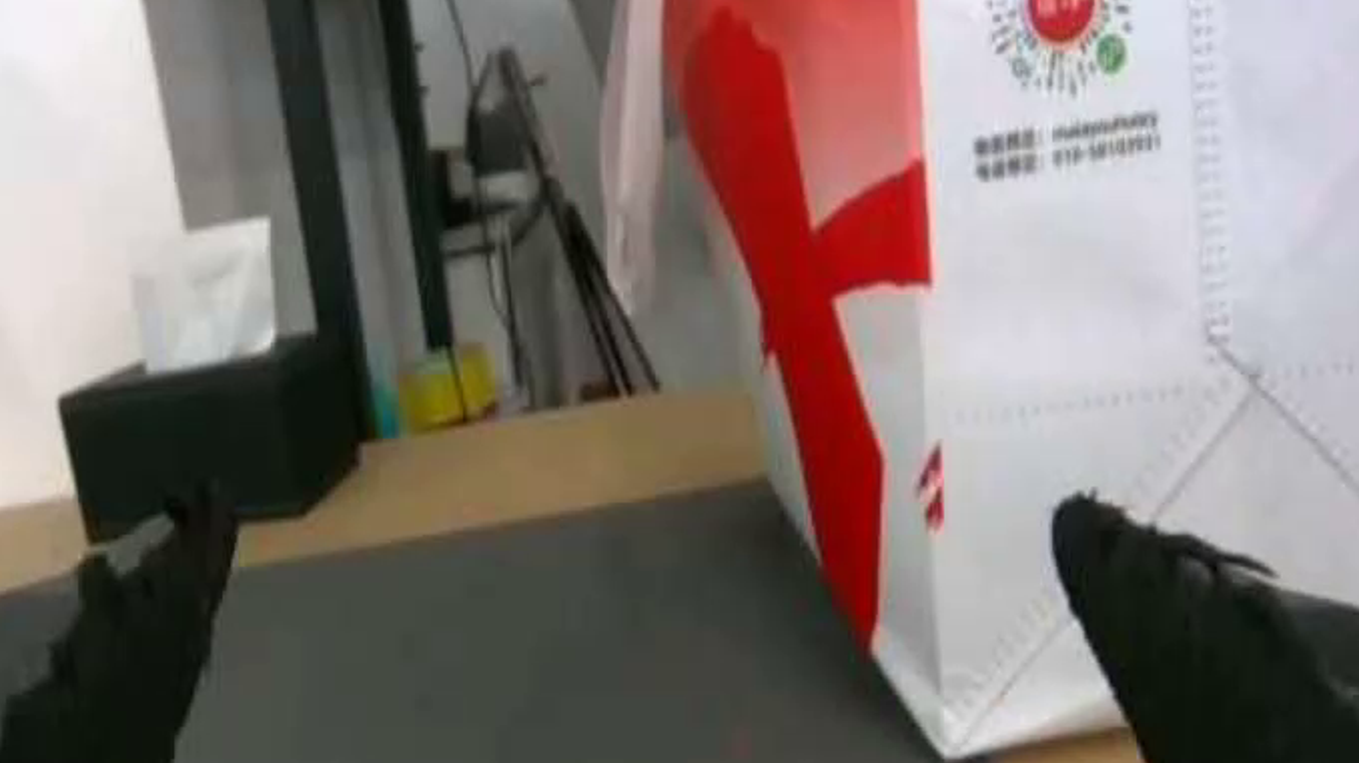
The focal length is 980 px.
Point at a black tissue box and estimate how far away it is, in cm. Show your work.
Pixel: (261, 425)
Edges: (73, 469), (356, 413)
Size in pixels = √((356 − 73)² + (469 − 413)²) = 288 px
Real size ≈ 23.0 cm
Depth = focal length × real size ÷ size in pixels = 980 × 23.0 ÷ 288 = 78.3 cm
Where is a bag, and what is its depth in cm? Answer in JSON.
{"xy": [1103, 111], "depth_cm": 31.4}
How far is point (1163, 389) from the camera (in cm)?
32.8
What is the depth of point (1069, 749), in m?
0.365
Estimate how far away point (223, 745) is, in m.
0.479
